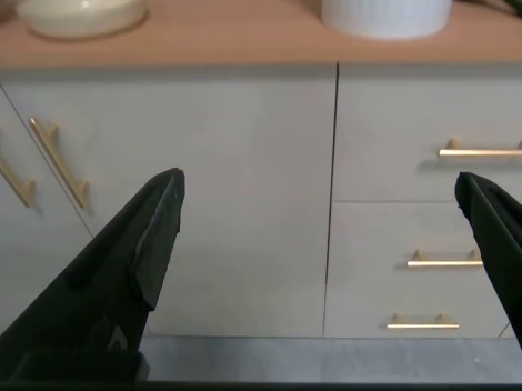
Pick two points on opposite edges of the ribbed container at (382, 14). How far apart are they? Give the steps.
Actual size ~ 13.5 cm
Edges: (321, 14), (448, 14)
Size in the image = 448 - 321 = 127 px
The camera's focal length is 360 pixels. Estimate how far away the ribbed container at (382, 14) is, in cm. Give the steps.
Depth = focal length * actual size / size in the image = 360 * 13.5 / 127 = 38.3 cm
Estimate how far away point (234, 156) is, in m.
0.480
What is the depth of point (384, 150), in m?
0.474
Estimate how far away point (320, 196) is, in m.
0.529
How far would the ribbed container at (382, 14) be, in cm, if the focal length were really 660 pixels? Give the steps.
Depth = focal length * actual size / size in the image = 660 * 13.5 / 127 = 70.2 cm
